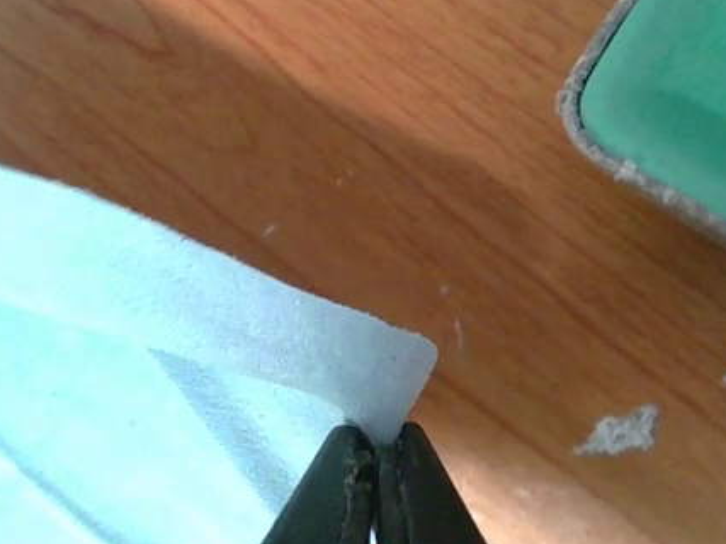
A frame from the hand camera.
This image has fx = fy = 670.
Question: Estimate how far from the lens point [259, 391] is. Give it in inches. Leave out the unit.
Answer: 4.8

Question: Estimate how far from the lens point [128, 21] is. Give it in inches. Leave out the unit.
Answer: 4.7

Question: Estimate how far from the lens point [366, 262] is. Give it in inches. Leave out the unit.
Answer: 4.4

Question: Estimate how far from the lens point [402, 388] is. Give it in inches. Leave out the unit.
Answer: 4.2

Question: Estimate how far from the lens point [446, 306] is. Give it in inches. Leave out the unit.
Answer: 4.2

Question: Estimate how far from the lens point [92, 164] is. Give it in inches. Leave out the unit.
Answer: 4.9

